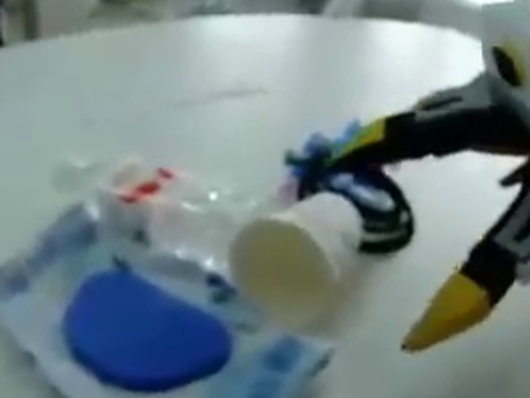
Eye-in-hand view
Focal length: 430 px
Question: Looking at the picture, what's the actual width of the white paper cup at 294,256?
Answer: The breadth of the white paper cup at 294,256 is about 6.1 cm.

Question: Tell me the distance from the viewpoint to the white paper cup at 294,256.
Answer: Seen from the camera, the white paper cup at 294,256 lies at a depth of 23.9 cm.

